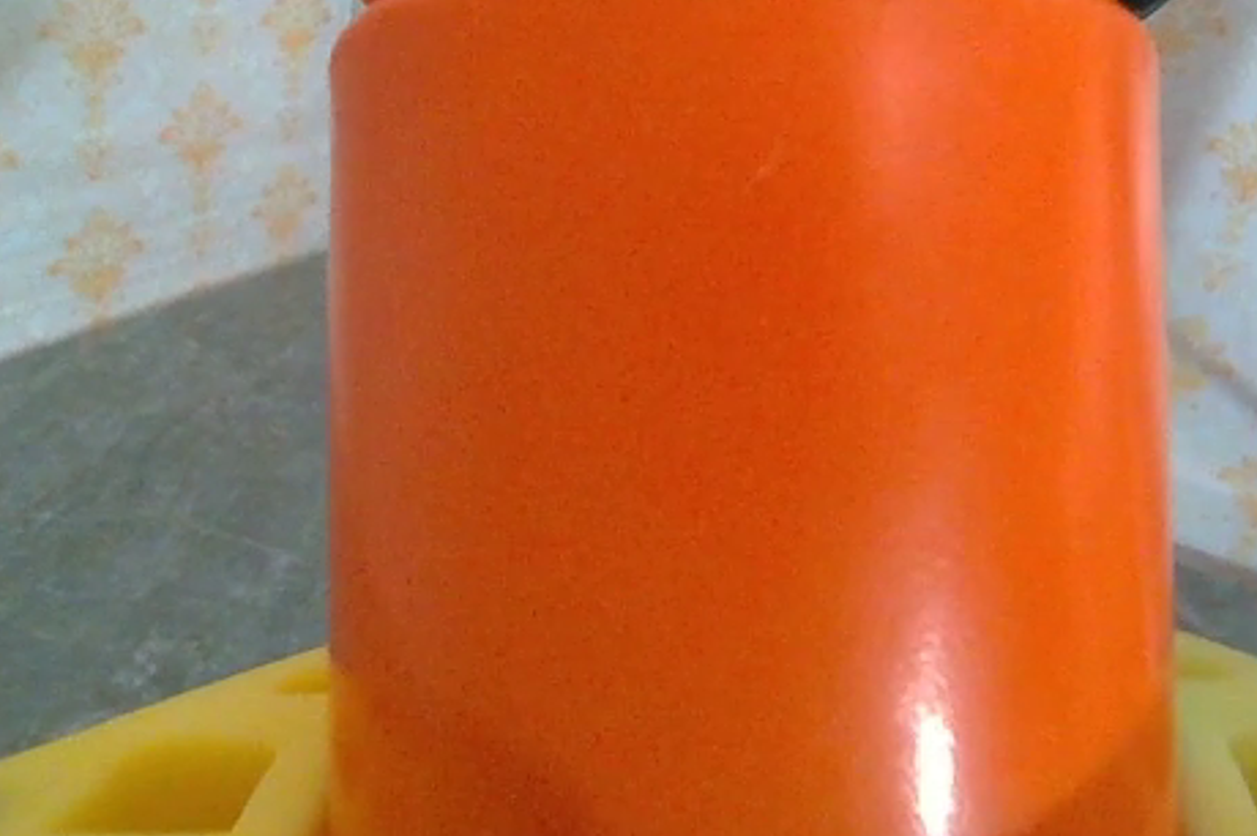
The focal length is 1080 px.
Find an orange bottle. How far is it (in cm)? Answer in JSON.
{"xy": [752, 517], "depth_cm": 4.8}
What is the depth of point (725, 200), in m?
0.048
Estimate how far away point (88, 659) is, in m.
0.369
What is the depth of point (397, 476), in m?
0.053
